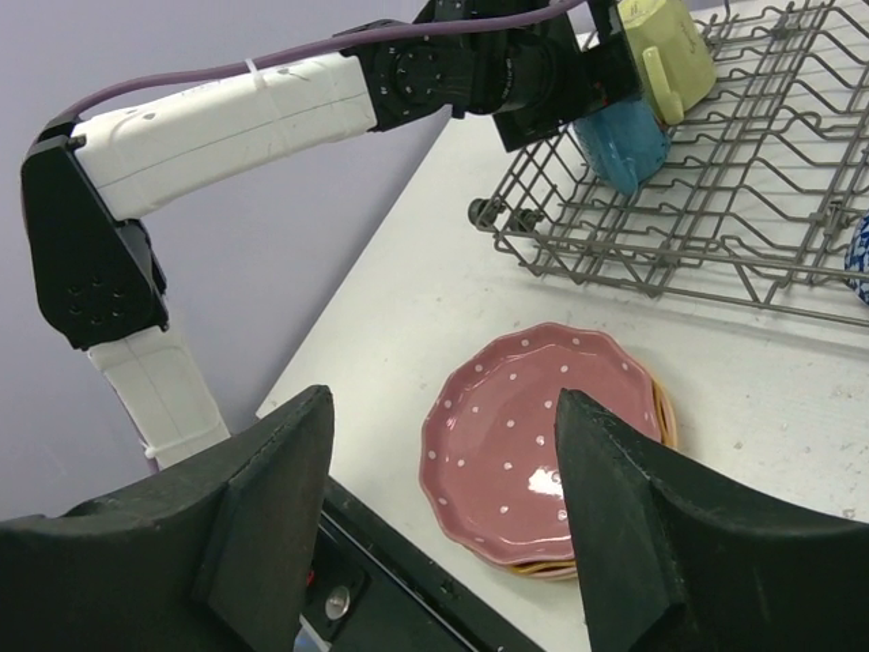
Does the pink plate at (488, 471) appear on the left or right relative to the tool tip? right
How far in front of the end effector tip, along its axis, is the pink plate at (488, 471) in mm? 132 mm
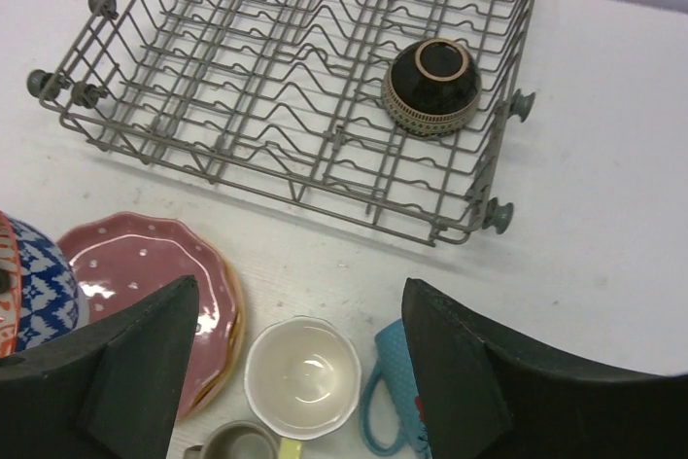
Does the blue mug at (392, 369) appear on the left or right relative to the tool tip? right
How far in front of the end effector tip, along its axis, is the pink plate at (131, 252) in mm? 162 mm
